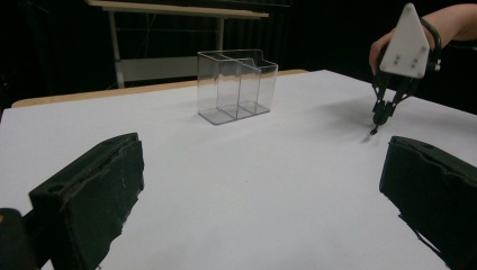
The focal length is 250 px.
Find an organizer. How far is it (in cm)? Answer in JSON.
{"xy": [235, 75], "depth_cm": 36.8}
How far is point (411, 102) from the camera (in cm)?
59.1
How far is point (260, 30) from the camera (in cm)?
257.5
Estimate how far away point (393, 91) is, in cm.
65.4
